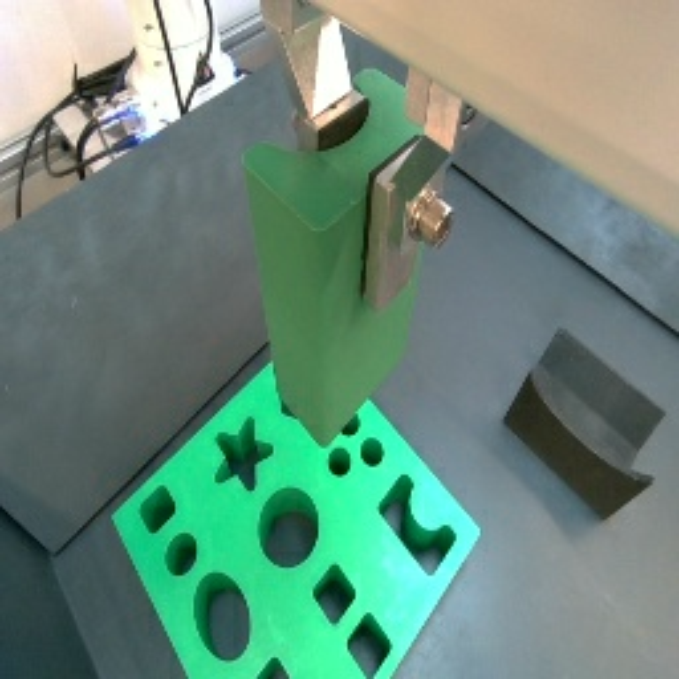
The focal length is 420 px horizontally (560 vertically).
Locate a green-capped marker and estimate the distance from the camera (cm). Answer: Not found.
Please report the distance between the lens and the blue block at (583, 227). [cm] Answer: Not found.
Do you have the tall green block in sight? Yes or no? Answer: Yes.
